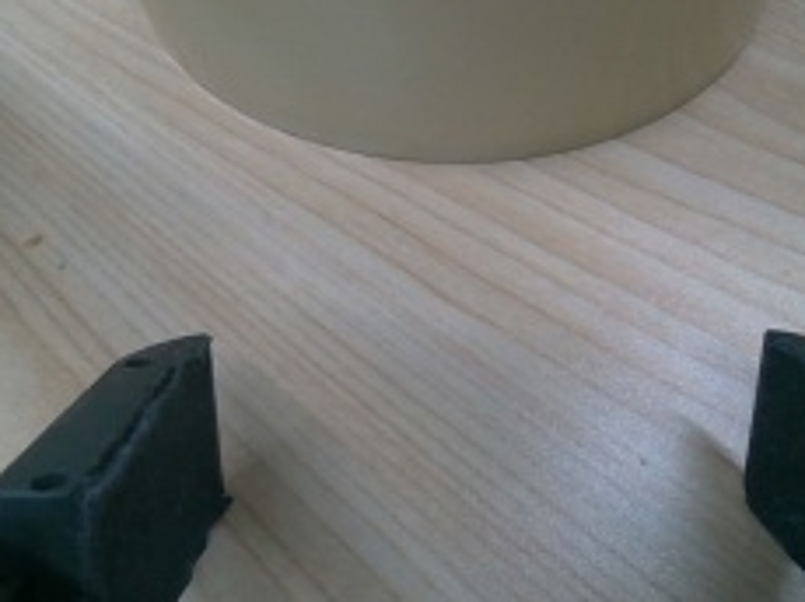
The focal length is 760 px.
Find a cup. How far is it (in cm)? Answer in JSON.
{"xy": [418, 33], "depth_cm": 11.0}
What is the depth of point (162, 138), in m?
0.135
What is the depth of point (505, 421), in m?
0.108
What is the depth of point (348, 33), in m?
0.112
